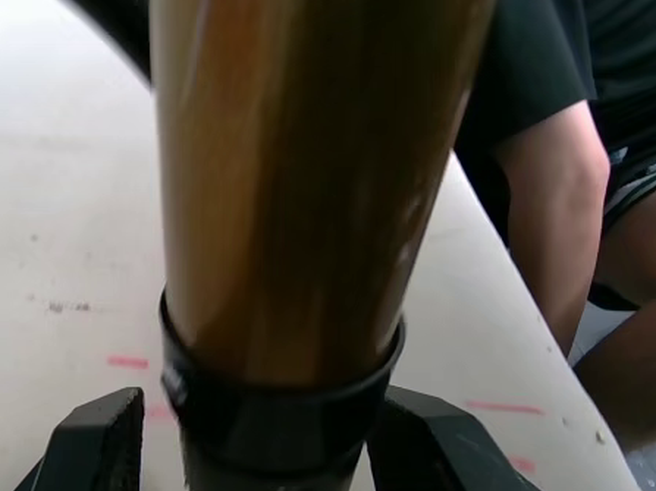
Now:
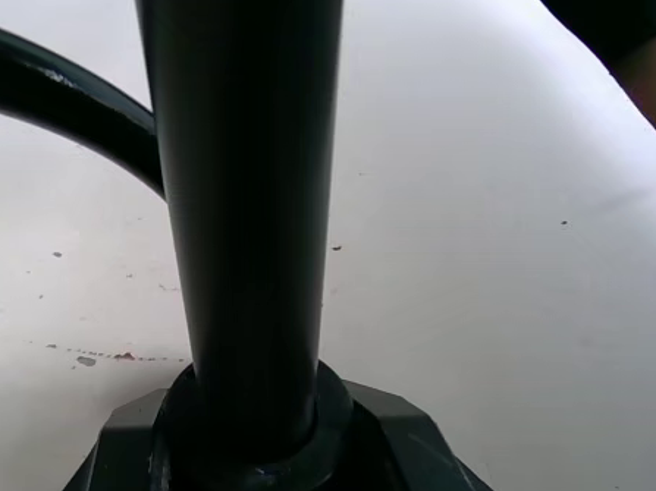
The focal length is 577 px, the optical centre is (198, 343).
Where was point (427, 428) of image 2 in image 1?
on the gripper
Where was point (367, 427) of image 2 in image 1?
on the gripper
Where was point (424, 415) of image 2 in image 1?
on the gripper
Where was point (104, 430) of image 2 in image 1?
on the gripper
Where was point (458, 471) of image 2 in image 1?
on the gripper
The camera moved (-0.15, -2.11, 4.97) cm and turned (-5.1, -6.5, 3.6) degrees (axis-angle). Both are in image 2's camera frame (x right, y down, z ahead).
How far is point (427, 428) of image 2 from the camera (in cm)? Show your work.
Match in image 1: it moves with the camera, so can't triangulate
Depth ≈ 7.3 cm
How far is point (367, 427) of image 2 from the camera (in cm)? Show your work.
Match in image 1: it moves with the camera, so can't triangulate
Depth ≈ 7.7 cm
